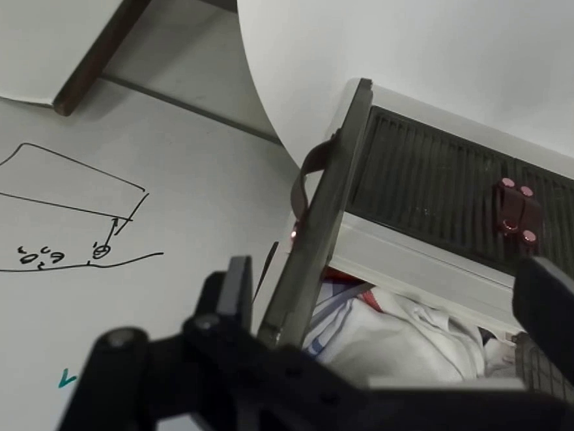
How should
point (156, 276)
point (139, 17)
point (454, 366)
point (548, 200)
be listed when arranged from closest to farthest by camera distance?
point (454, 366), point (548, 200), point (156, 276), point (139, 17)

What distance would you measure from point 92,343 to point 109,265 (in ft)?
0.440

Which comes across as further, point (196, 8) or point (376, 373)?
point (196, 8)

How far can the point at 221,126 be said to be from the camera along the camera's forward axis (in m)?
1.023

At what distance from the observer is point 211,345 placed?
10.7 centimetres

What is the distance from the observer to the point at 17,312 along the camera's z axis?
69.6 centimetres

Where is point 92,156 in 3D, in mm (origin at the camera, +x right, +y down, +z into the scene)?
(-368, -111, 908)

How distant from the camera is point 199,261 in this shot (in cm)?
80.9

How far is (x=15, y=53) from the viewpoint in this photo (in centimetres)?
95.8

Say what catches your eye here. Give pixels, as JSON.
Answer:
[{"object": "curved handle", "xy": [311, 177]}]

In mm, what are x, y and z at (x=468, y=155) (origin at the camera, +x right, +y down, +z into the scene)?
(228, -75, 600)

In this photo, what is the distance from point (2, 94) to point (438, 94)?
77.9cm

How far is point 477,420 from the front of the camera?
0.087 m

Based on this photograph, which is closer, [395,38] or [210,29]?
[395,38]

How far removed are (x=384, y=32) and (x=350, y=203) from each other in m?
0.251

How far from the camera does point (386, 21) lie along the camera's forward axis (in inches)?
23.82

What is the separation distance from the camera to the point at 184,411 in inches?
4.51

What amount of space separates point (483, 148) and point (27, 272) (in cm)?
68.7
